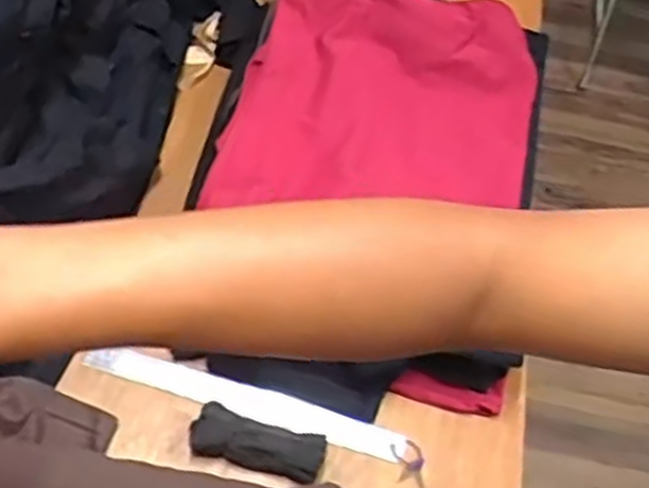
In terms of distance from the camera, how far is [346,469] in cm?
82.1

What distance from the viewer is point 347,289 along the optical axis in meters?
0.383

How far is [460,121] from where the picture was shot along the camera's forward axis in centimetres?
103.0

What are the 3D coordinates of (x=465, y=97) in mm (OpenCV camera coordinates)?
(176, -183, 1038)

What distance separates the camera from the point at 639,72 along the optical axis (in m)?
2.412

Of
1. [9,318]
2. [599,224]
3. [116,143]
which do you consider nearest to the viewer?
[9,318]

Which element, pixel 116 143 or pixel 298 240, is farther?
pixel 116 143

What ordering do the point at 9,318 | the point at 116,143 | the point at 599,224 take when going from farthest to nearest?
the point at 116,143 → the point at 599,224 → the point at 9,318

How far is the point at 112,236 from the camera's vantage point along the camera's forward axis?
368 millimetres

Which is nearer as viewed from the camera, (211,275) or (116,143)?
(211,275)

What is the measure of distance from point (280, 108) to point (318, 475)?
16.02 inches

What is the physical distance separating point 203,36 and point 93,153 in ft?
1.079

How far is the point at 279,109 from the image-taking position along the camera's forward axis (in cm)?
95.9

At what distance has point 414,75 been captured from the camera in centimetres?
104.3

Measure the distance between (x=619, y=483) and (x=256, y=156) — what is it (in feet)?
3.766

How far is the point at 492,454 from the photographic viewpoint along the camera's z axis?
828 mm

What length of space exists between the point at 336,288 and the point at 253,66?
662mm

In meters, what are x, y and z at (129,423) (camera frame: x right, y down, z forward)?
(-0.185, 0.173, 0.829)

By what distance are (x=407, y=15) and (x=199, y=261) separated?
75.5cm

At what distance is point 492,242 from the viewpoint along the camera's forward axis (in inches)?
15.34

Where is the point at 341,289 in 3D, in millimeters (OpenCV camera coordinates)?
(8, 21, 383)

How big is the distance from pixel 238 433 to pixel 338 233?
453mm

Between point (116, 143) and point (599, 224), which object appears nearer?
point (599, 224)
